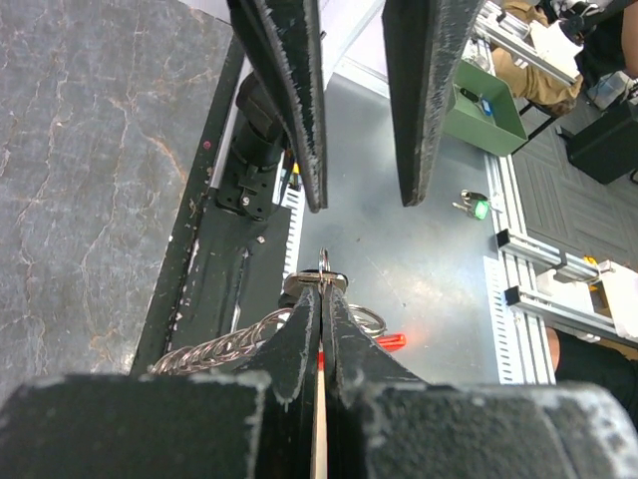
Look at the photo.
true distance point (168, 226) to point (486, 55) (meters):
0.964
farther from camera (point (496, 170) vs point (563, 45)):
point (563, 45)
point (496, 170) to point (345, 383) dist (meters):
0.899
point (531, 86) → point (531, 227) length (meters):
1.065
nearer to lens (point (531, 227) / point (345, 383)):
point (345, 383)
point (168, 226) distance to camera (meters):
0.501
